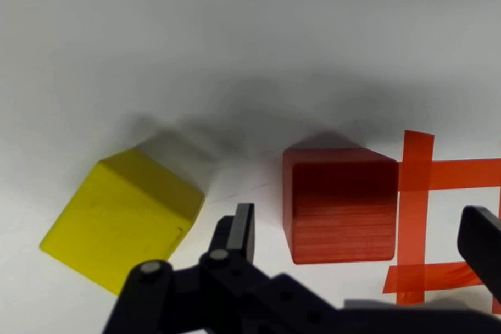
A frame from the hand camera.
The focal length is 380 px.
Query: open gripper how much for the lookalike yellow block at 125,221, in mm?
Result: 48 millimeters
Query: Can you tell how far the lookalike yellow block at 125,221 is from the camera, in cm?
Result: 16.5 centimeters
